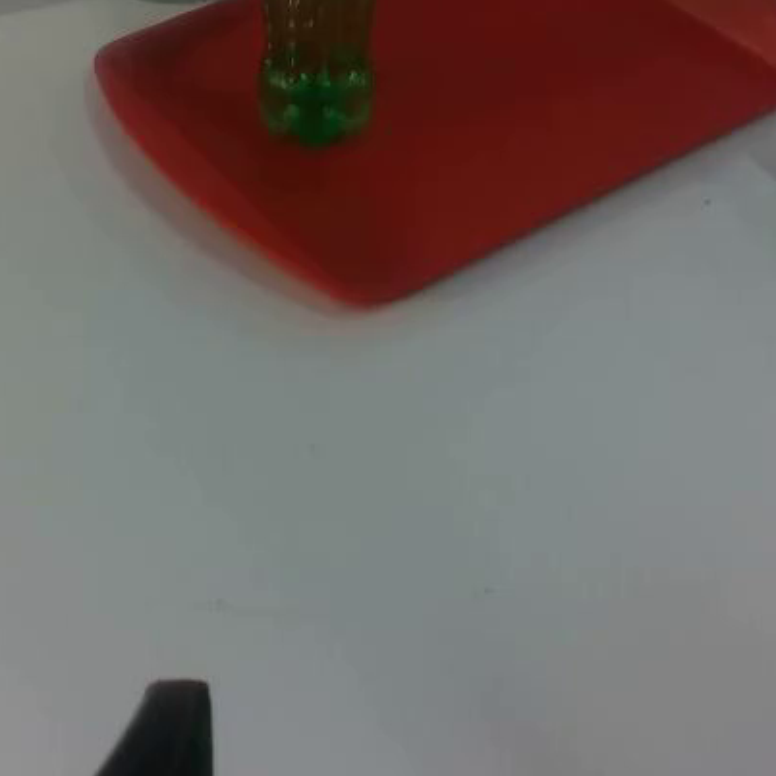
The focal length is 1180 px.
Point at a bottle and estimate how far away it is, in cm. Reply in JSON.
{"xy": [317, 76], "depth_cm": 60.8}
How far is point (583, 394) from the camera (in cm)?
52.9
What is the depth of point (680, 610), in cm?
45.8
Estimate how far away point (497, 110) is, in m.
0.66
